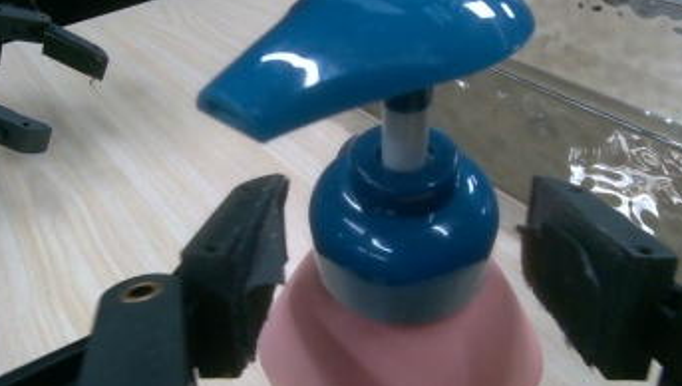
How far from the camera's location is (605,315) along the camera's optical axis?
2.72 inches

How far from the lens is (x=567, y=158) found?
0.676 ft

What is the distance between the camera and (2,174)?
1.002 feet

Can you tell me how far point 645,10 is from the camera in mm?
278

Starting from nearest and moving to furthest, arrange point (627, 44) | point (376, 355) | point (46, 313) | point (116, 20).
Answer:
1. point (376, 355)
2. point (46, 313)
3. point (627, 44)
4. point (116, 20)

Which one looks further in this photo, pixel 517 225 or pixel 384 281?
pixel 517 225

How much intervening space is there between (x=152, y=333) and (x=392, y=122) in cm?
4.2

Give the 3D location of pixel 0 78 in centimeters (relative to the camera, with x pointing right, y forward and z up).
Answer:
(-30.6, 40.1, 10.3)

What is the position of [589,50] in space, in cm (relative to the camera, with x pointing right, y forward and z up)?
(19.2, 31.8, 11.0)

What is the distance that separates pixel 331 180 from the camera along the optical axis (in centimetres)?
7.2

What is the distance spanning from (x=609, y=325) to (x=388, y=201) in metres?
0.042

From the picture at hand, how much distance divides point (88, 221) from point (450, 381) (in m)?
0.249

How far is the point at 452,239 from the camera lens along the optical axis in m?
0.076

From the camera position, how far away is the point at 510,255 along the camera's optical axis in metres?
0.227

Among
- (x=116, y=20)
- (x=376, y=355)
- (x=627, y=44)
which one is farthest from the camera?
(x=116, y=20)

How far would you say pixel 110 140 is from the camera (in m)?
0.325

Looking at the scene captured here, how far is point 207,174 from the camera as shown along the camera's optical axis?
29.1cm

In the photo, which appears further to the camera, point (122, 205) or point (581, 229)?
point (122, 205)

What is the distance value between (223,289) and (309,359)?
46 millimetres

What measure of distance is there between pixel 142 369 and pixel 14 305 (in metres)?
0.231

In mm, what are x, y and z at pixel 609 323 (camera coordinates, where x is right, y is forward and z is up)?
(44, 68, -21)

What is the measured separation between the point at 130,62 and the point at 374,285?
40.9 centimetres

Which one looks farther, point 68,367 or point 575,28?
point 575,28
